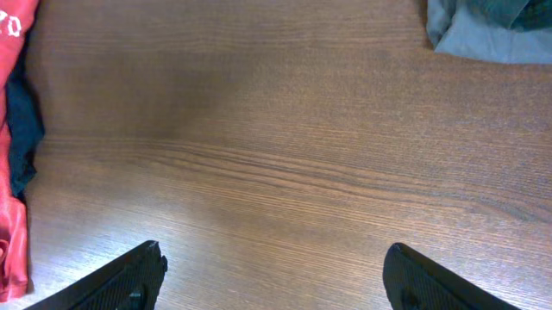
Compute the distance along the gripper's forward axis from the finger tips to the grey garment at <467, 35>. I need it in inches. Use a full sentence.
Projected onto the approach axis, the distance from the fingertips to the grey garment at <467, 35> comes to 8.7 inches.
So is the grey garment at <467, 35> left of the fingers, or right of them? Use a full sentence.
To center on the grey garment at <467, 35>, the arm must translate right.
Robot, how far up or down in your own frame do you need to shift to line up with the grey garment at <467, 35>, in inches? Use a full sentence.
In the tool frame, the up-or-down offset from the tool line to the grey garment at <467, 35> is 2.5 inches up.
